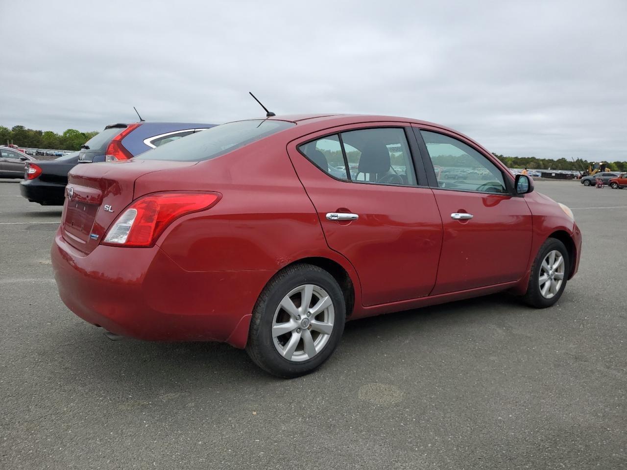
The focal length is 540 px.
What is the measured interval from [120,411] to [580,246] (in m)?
4.41

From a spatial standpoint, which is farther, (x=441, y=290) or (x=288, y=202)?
(x=441, y=290)

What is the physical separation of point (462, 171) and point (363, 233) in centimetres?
129

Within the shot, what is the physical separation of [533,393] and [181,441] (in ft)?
6.49

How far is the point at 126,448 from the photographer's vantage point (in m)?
2.40

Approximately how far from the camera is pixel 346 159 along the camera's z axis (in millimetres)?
3461

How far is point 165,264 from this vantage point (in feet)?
8.70

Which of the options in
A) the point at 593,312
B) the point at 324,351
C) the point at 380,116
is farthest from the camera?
the point at 593,312

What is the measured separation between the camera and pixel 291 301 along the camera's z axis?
10.1 feet

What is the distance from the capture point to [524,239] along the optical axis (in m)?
4.48

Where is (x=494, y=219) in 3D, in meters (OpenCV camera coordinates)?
(1.42, -0.12, 4.19)

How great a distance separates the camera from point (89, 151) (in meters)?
8.71

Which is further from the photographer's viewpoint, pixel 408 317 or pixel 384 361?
pixel 408 317

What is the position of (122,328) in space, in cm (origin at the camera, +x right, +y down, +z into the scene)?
(-98, 48, 274)

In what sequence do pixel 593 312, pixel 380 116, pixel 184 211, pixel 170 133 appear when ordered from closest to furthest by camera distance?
pixel 184 211
pixel 380 116
pixel 593 312
pixel 170 133

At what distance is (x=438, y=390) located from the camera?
3.10 metres

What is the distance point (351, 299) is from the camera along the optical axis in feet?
11.4

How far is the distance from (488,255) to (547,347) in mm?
794

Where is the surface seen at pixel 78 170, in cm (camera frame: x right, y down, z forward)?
(-146, -40, 333)

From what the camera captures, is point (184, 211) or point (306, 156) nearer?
point (184, 211)

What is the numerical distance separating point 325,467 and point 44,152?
5014 cm

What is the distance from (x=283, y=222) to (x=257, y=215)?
0.16 meters

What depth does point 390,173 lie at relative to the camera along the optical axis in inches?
147
